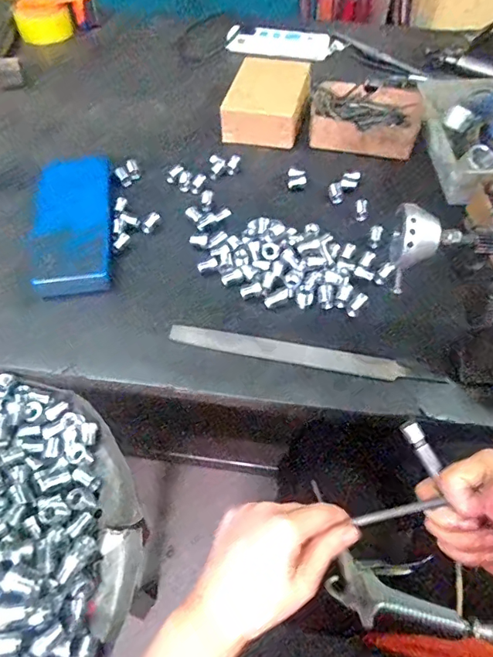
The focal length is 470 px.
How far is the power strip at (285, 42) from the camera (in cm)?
95.8
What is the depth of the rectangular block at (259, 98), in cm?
78.3
